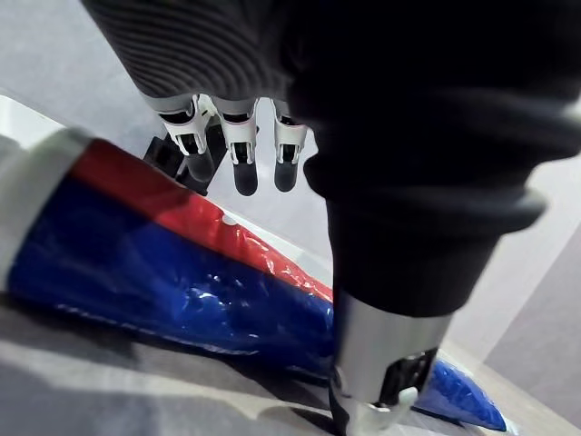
camera range to point (165,224) (cm)	6.9
depth of point (543,174) (cm)	84.2
range to point (219,46) (cm)	6.5
